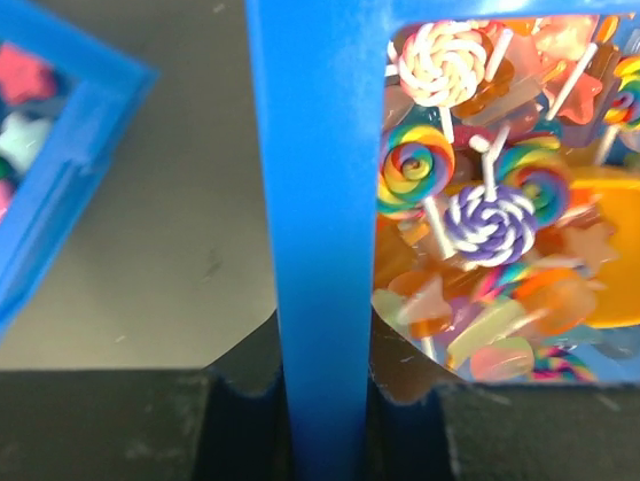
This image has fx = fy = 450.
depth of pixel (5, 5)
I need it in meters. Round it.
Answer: 0.10m
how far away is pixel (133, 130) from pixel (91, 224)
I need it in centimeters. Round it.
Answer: 5cm
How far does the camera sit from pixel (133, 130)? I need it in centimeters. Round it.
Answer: 20cm
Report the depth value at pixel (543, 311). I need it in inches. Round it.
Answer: 6in
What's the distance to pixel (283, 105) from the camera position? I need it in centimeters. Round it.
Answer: 5cm
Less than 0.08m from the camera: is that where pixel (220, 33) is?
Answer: no
